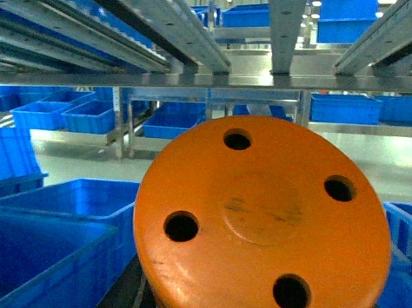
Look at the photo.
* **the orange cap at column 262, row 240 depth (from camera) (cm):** 6.2
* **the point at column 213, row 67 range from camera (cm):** 84.7
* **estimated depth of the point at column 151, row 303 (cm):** 7.4
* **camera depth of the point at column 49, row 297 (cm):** 43.4
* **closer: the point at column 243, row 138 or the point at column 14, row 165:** point at column 243, row 138
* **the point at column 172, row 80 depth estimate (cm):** 92.0
